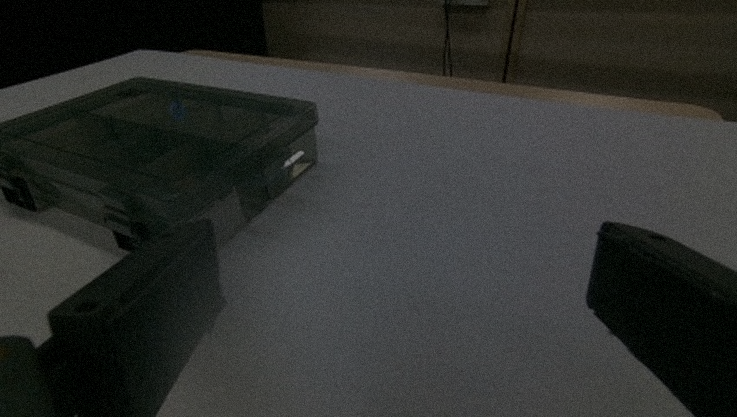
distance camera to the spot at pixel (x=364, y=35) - 1.519 m
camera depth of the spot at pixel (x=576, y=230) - 0.217 m
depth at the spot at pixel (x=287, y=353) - 0.162 m
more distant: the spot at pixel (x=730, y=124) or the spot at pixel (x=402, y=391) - the spot at pixel (x=730, y=124)
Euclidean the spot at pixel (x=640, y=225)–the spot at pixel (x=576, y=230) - 0.037 m
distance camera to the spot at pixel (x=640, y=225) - 0.216 m
